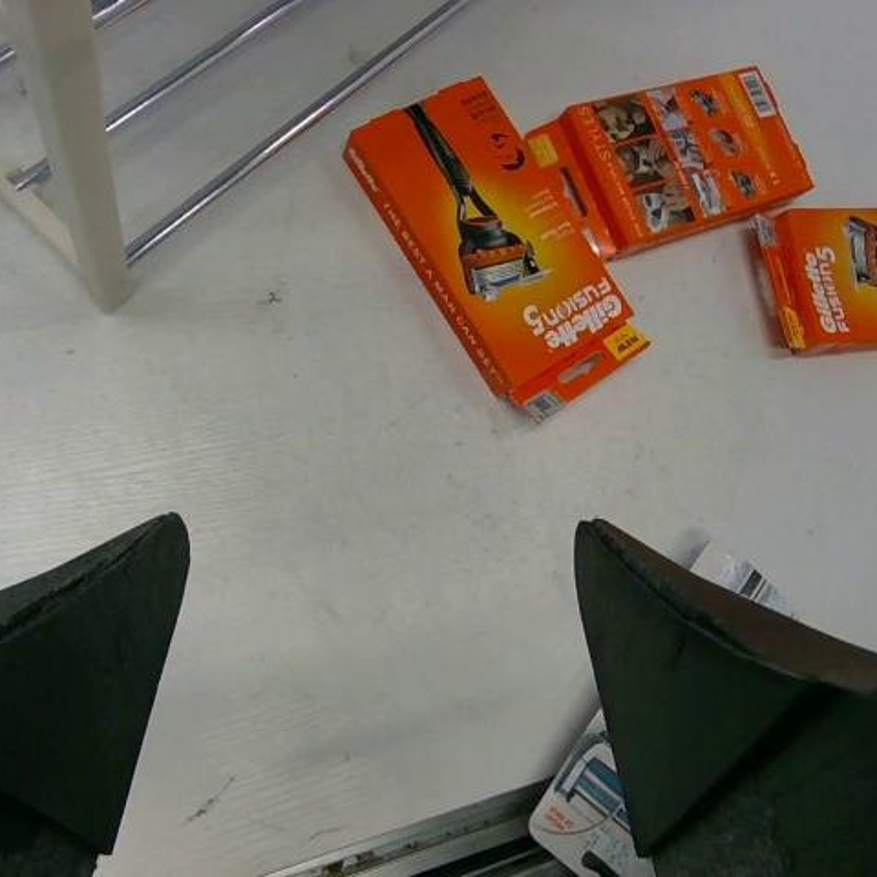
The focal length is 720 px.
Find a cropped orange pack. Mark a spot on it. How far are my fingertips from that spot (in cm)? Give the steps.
Where the fingertips would meet: at (382, 529), depth ≈ 14.9 cm
Cropped orange pack: at (669, 163), depth ≈ 46.5 cm
Ahead = object depth - fingertip depth = 46.5 - 14.9 = 31.6 cm
Right of the fingertips ≈ 17.6 cm
Down from the fingertips ≈ -20.2 cm
Distance = sqrt(ahead^2 + right^2 + down^2) = sqrt(31.6^2 + 17.6^2 + (-20.2)^2) = 41.4 cm
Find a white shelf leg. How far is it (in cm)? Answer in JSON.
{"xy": [52, 31], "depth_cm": 18.2}
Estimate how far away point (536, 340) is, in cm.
41.1
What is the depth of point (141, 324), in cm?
37.0
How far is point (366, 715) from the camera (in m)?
0.366
